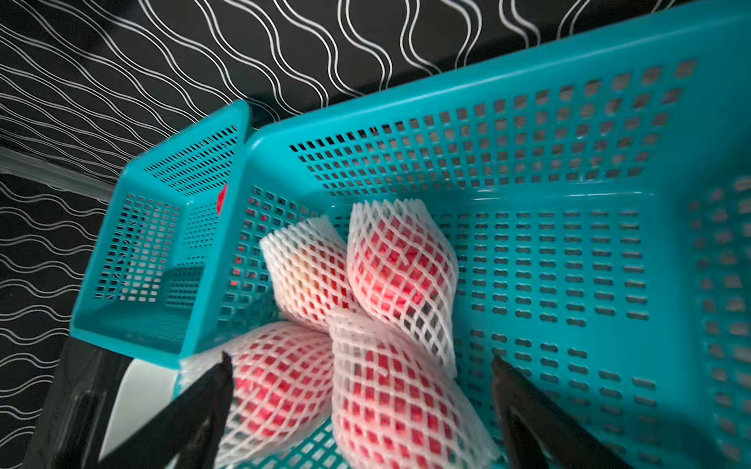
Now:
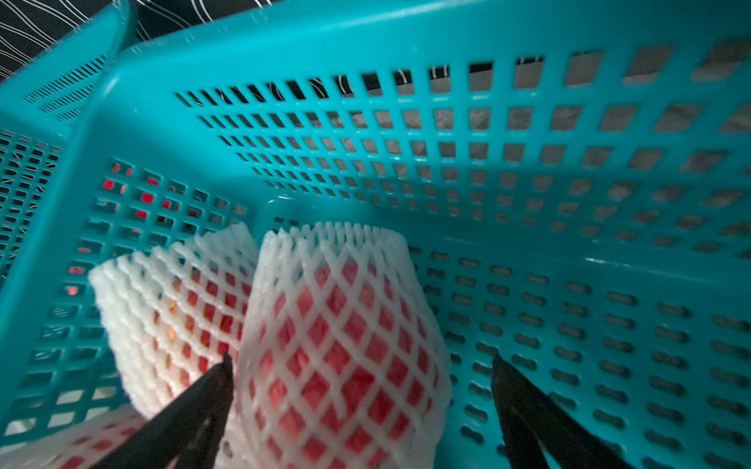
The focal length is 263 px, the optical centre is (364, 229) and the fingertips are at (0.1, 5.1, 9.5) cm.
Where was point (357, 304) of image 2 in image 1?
[401, 236]
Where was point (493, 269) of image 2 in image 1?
[477, 216]
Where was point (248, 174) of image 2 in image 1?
[320, 189]
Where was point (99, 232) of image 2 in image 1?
[248, 227]
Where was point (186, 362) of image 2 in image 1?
[316, 277]
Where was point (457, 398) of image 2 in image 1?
[467, 290]
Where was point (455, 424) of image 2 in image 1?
[467, 303]
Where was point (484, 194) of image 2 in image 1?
[462, 171]
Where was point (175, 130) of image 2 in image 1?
[284, 167]
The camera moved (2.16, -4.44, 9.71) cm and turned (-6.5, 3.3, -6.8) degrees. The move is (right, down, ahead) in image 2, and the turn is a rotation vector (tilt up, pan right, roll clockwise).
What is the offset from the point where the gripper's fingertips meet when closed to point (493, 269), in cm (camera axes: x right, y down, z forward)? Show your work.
In image 1: (477, 216)
Lens distortion: small
Without the rotation = (477, 216) rotated by (6.5, -3.3, 6.8) degrees = (463, 199)
Disparity in y = 199 - 269 = -70 px
Pixels from centre = 199 - 229 = -30 px
Depth = (focal length * move down - pixels from centre * move ahead) / disparity = (263 * (-4.44) - (-30) * 9.71) / (-70) = (-1167.72 - (-291.3)) / (-70) = -876.42 / (-70) = 12.5 cm
Right of the camera = (x - centre x) * depth / focal length = (493 - 364) * 12.5 / 263 = 6.1 cm
Down from the camera = (y - centre y) * depth / focal length = (269 - 229) * 12.5 / 263 = 1.9 cm
Offset = (right, down, depth) - fingertips = (6.1, 1.9, 12.5) - (0.1, 5.1, 9.5) = (6.0, -3.2, 3.0) cm
Between the fingers? no
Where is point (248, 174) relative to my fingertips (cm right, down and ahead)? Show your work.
In image 1: (320, 189)
Lens distortion: small
Without the rotation = (320, 189) rotated by (6.5, -3.3, 6.8) degrees = (310, 151)
Disparity in x = 310 - 248 = 62 px
Pixels from centre = 310 - 364 = -54 px
Depth = (focal length * move right - pixels from centre * move ahead) / disparity = (263 * 2.16 - (-54) * 9.71) / 62 = (568.08 - (-524.34)) / 62 = 1092.42 / 62 = 17.6 cm
Right of the camera ≈ -7.7 cm
Down from the camera ≈ -3.5 cm
Offset = (right, down, depth) - fingertips = (-7.7, -3.5, 17.6) - (0.1, 5.1, 9.5) = (-7.8, -8.6, 8.1) cm
Between the fingers? no
